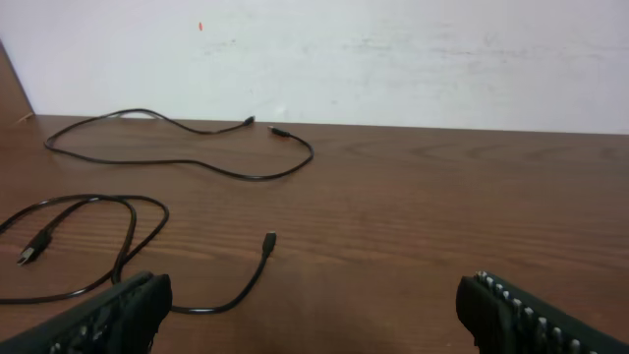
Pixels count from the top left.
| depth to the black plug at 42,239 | 12.9 inches |
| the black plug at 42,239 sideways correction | Left 11.2 inches |
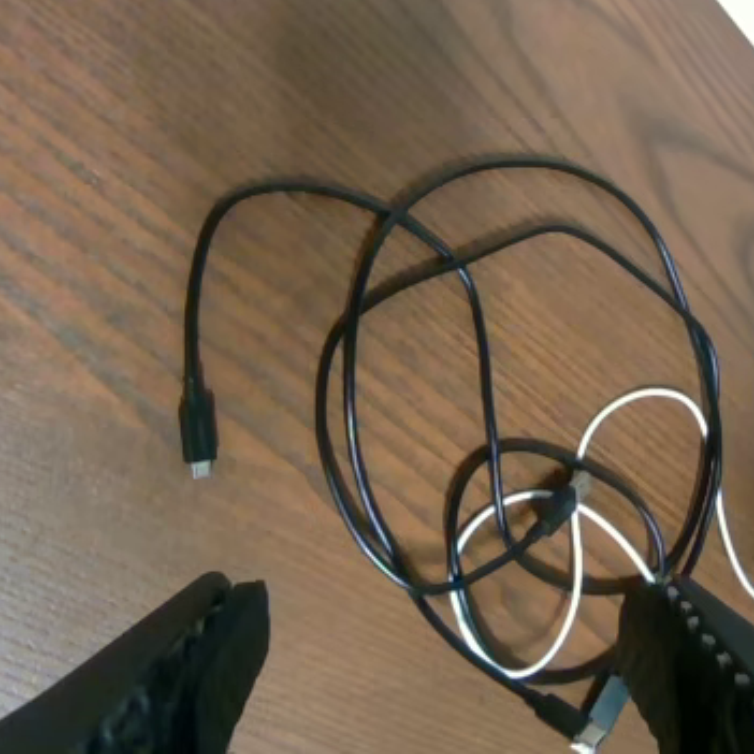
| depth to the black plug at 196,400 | 9.8 inches |
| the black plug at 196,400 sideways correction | Left 3.5 inches |
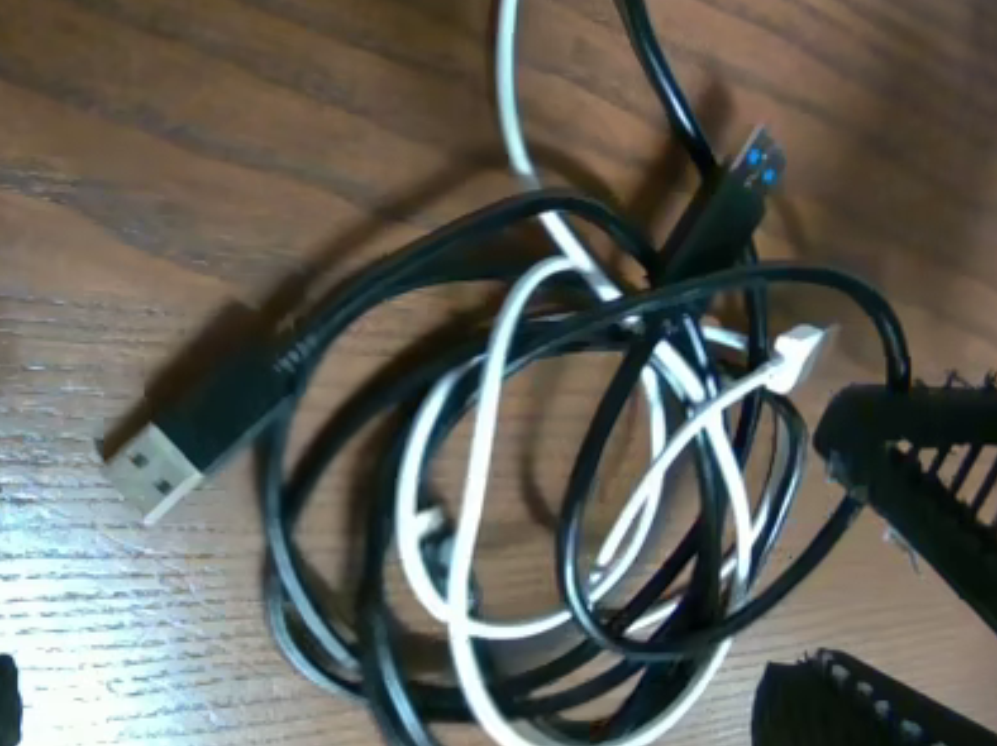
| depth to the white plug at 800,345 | 8.2 inches |
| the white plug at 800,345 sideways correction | Right 4.1 inches |
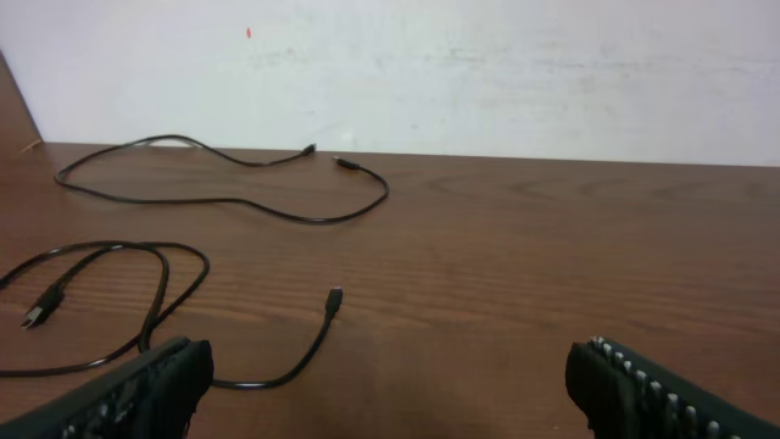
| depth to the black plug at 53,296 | 12.9 inches |
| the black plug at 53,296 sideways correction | Left 11.2 inches |
